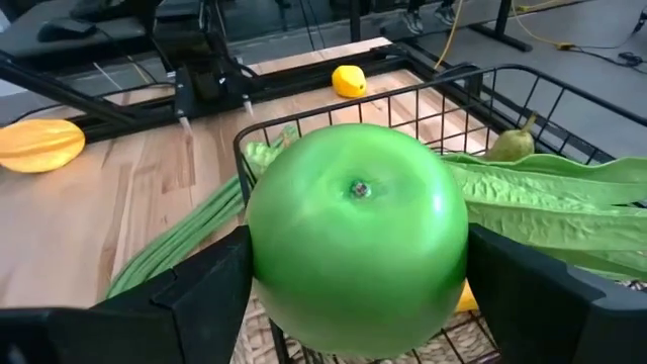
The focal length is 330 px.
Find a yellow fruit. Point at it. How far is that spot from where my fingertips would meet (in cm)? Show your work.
Where the fingertips would meet: at (361, 237), depth ~ 10.9 cm
Yellow fruit: at (349, 80), depth ~ 52.6 cm
Forward = object depth - fingertip depth = 52.6 - 10.9 = 41.7 cm
Right of the fingertips ~ 2.1 cm
Down from the fingertips ~ -18.0 cm
Straight-line distance = sqrt(forward**2 + right**2 + down**2) = sqrt(41.7**2 + 2.1**2 + (-18.0)**2) = 45.5 cm
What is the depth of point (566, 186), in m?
0.216
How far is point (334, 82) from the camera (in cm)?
54.6
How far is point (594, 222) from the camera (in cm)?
19.8
